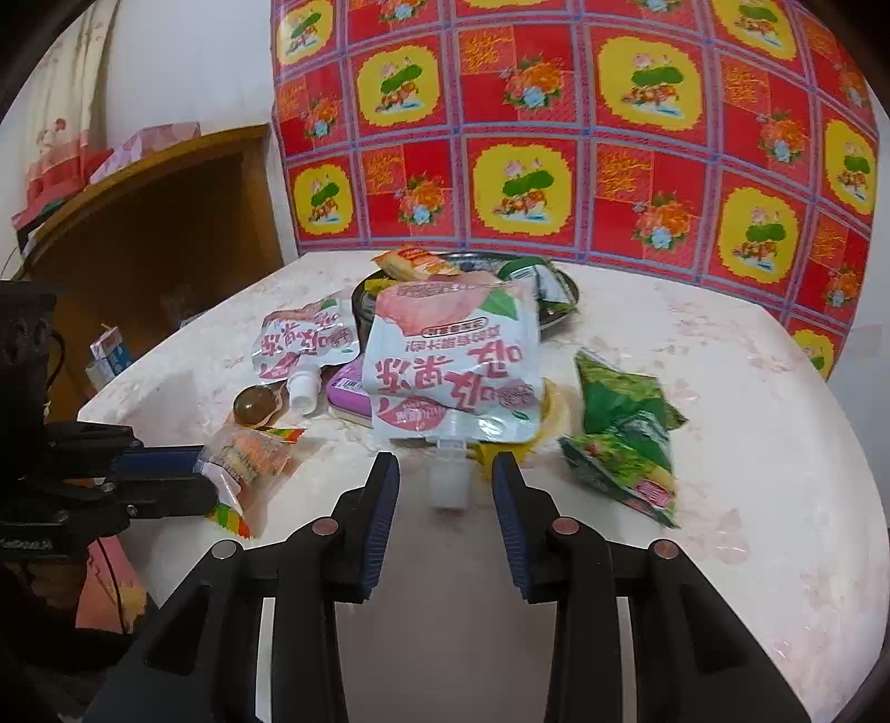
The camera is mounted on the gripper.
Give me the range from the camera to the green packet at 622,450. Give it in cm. 10.6 centimetres
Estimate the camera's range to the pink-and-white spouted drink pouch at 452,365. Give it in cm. 12.6 centimetres
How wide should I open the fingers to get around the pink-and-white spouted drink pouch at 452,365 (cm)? 6.7 centimetres
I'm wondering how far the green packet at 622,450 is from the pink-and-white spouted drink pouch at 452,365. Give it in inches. 2.7 inches
